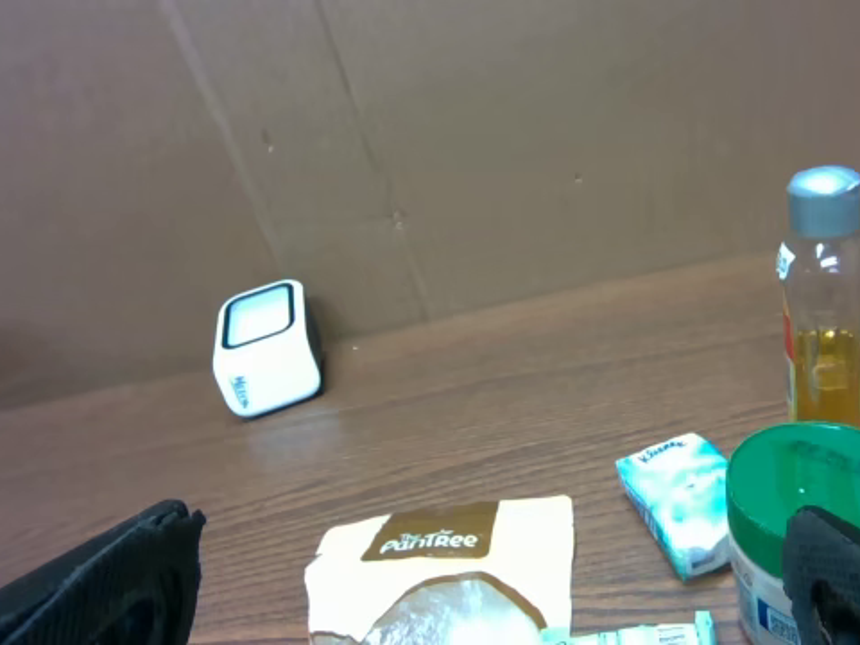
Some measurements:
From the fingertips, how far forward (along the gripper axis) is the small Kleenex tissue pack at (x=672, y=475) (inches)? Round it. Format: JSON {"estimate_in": 7}
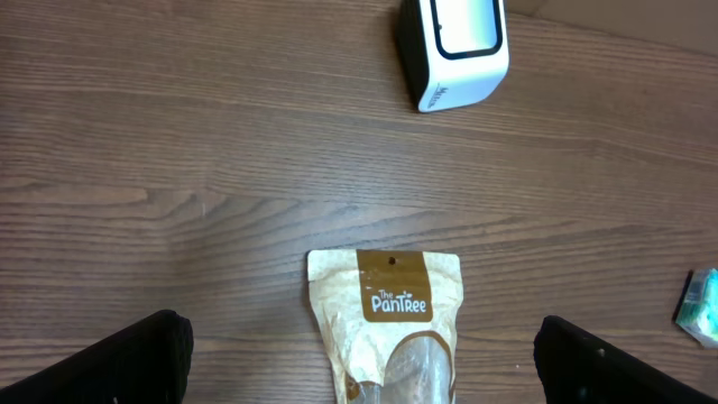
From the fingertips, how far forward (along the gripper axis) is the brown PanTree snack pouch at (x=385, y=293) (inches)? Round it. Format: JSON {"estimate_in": 7}
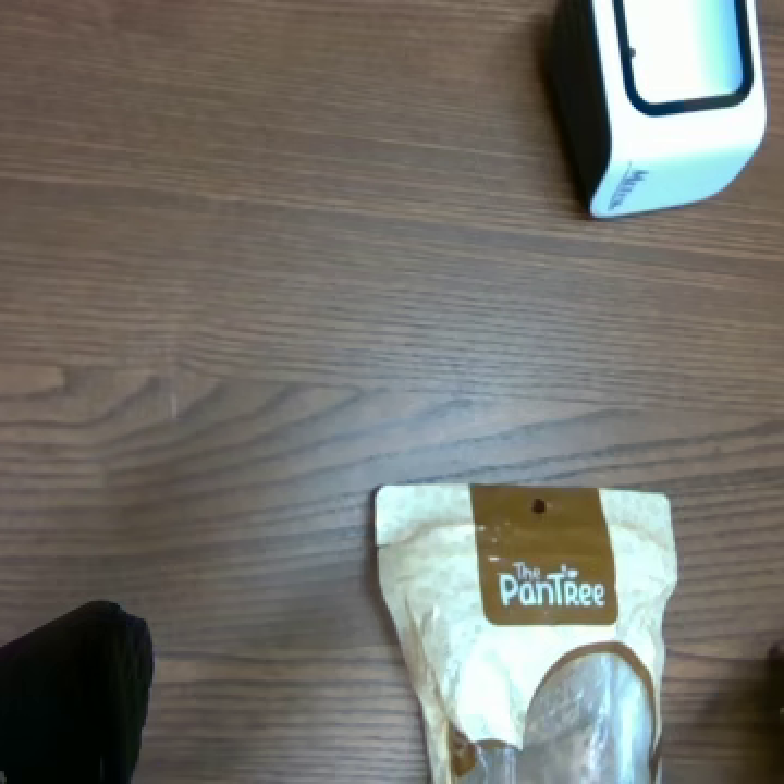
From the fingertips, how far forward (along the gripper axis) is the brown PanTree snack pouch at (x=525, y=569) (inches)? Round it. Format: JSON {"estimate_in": 7}
